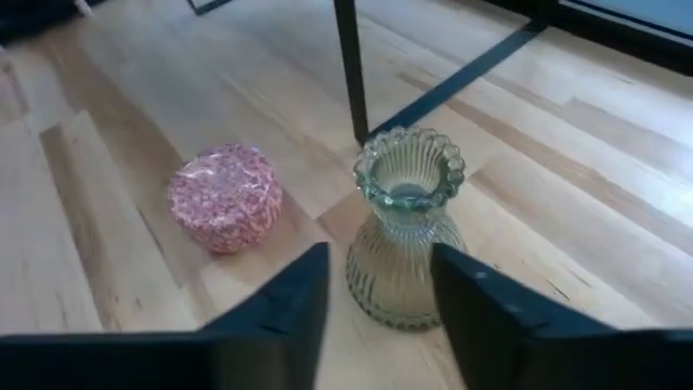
* **the pink holder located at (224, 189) lateral offset relative to the gripper:** 82 millimeters left
* **forward gap from fingertips along the approach axis to the pink holder:** 90 millimeters
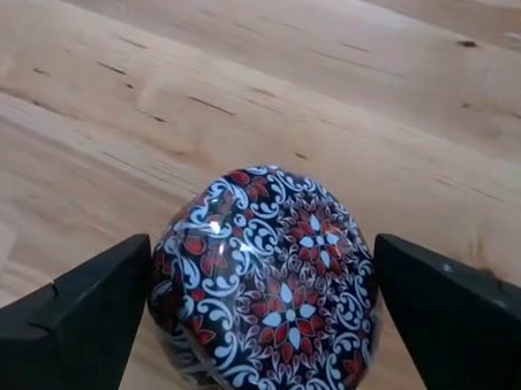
* **the glossy red-and-black patterned round holder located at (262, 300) lateral offset relative to the gripper:** 4 millimeters left
